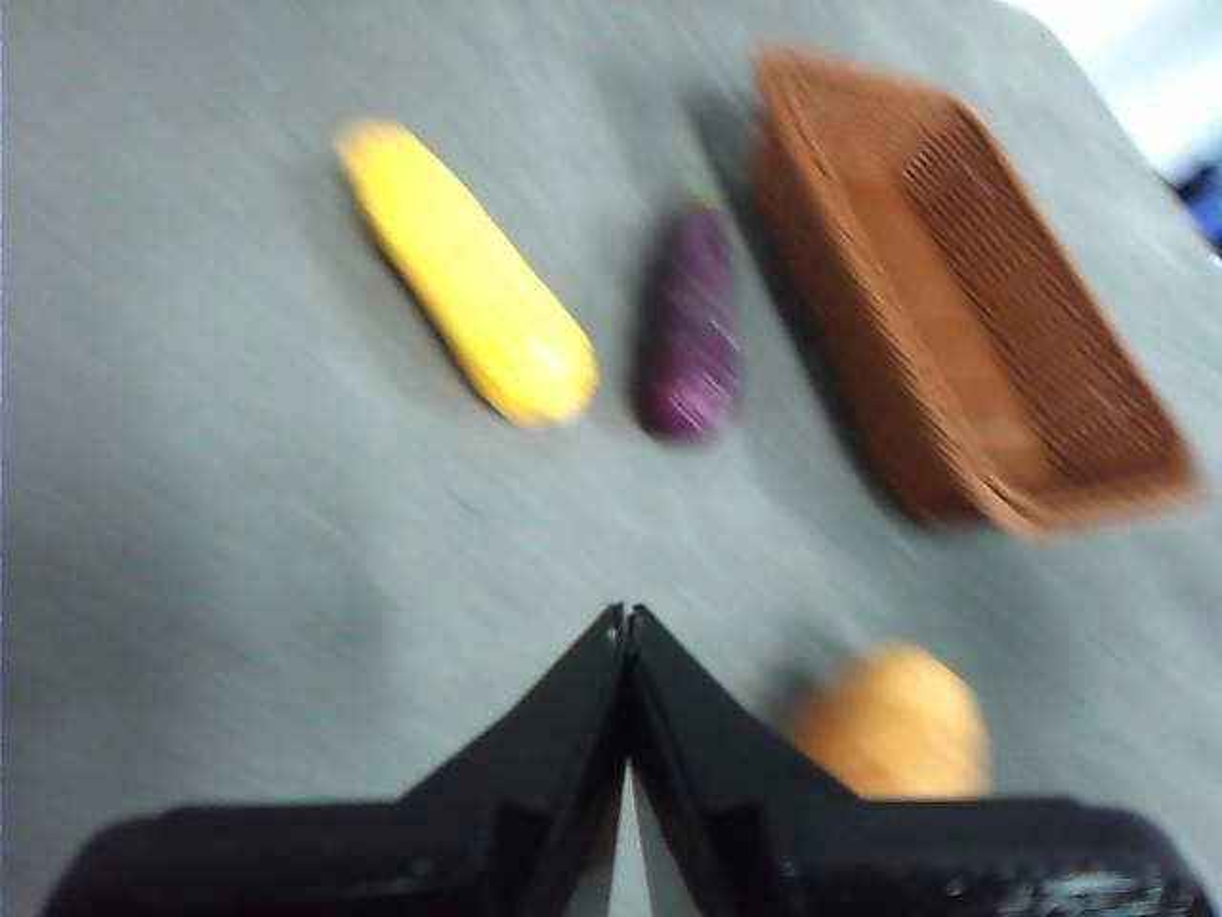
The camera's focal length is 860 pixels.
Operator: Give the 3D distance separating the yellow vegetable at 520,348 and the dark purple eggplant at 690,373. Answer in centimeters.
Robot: 8 centimeters
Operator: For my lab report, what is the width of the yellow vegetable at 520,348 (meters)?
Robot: 0.04 meters
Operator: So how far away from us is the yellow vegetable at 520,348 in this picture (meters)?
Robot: 0.31 meters
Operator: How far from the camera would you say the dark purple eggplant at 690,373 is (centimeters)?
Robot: 35 centimeters
